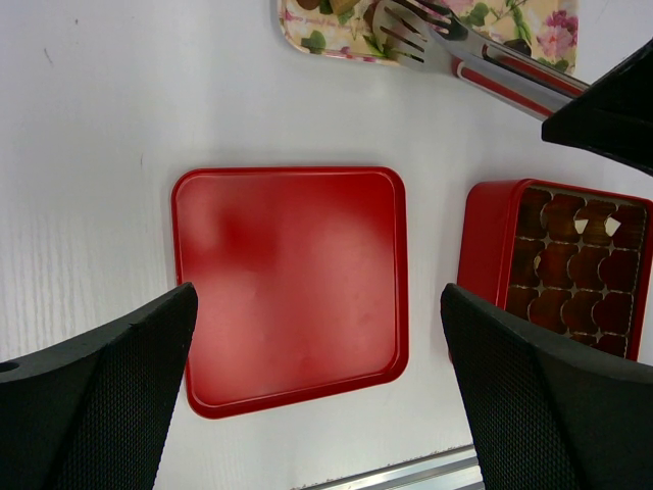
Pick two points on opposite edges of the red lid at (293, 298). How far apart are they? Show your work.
Actual size ~ 18.8 cm
Endpoints: (286, 168), (300, 400)
Size in pixels = sqrt((300 - 286)**2 + (400 - 168)**2) = 232 px
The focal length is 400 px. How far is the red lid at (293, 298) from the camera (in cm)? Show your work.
Depth = focal length * actual size / size in pixels = 400 * 18.8 / 232 = 32.4 cm
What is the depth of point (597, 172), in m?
0.430
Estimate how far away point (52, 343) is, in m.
0.265
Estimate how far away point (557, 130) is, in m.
0.236
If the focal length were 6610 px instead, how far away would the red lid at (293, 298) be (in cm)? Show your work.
Depth = focal length * actual size / size in pixels = 6610 * 18.8 / 232 = 535.6 cm
